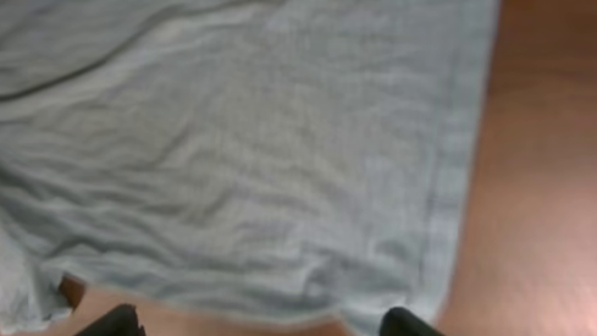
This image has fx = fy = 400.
Input: I want the one farther from the camera, the spot at pixel (x=193, y=170) or the spot at pixel (x=532, y=26).
Output: the spot at pixel (x=193, y=170)
Input: I want the one farther from the camera, the spot at pixel (x=299, y=95) or the spot at pixel (x=84, y=152).
Output: the spot at pixel (x=84, y=152)
Input: So is the spot at pixel (x=535, y=258) further from the camera than 130 millimeters, would you say? Return a boolean.
Output: true
Input: The spot at pixel (x=216, y=131) — depth, in mm?
Output: about 340 millimeters
Input: Find the depth of the spot at pixel (x=131, y=197). [mm]
Output: about 376 millimeters
Input: Now find how far the spot at pixel (x=84, y=152) is from the spot at pixel (x=535, y=258). [mm]
Output: about 403 millimeters
Input: Checking: how far is the spot at pixel (x=216, y=131) from the spot at pixel (x=131, y=197), in mm?
Output: about 118 millimeters
